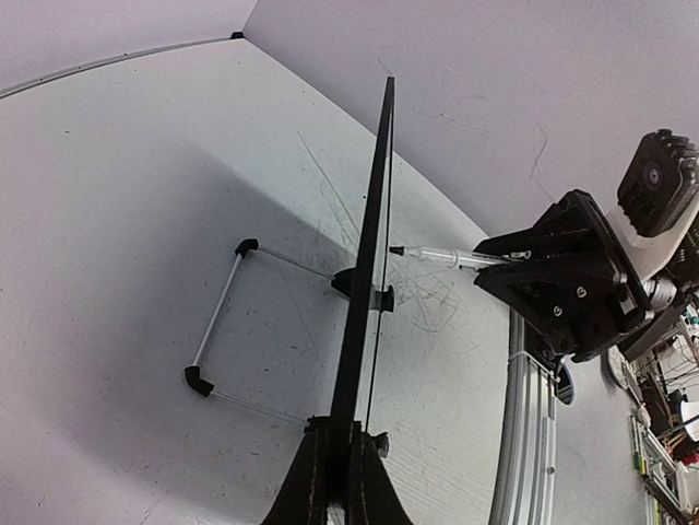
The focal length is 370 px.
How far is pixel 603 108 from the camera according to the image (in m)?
0.51

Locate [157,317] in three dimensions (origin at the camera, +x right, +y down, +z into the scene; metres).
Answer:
(-0.143, 0.048, 0.265)

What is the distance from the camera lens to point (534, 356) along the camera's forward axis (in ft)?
1.67

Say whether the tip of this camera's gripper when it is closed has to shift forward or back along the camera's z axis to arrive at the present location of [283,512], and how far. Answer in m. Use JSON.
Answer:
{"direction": "back", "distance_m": 0.037}

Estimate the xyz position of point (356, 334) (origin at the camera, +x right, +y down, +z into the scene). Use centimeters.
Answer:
(0.4, 2.1, 10.0)

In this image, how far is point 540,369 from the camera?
498mm

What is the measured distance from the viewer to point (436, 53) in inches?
22.89

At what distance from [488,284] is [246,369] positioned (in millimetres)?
196

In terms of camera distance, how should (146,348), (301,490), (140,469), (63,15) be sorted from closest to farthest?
(301,490) → (140,469) → (146,348) → (63,15)

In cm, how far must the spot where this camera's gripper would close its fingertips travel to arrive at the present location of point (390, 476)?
24.5

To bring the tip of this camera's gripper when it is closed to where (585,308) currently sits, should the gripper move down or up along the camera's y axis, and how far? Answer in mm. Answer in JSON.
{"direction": "up", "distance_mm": 20}

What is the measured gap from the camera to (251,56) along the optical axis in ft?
2.08

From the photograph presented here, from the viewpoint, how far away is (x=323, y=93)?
701 mm

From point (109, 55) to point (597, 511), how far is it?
40.72 inches

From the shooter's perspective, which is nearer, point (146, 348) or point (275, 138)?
point (146, 348)

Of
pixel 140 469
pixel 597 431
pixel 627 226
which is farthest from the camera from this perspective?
pixel 597 431

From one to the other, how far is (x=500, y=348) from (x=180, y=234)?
1.469 ft

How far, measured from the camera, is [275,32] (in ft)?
2.18

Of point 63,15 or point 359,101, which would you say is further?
point 359,101

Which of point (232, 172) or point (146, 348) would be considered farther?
point (232, 172)

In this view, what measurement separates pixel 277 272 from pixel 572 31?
24.02 inches

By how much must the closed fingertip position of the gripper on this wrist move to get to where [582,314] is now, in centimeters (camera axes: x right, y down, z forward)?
(14.9, -1.6, 10.0)

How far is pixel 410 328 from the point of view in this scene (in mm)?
417

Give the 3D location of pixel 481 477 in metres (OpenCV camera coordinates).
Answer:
(0.154, 0.241, 0.337)

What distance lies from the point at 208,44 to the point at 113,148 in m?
0.37

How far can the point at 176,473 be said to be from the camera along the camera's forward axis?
0.20 metres

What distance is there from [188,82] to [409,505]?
587 mm
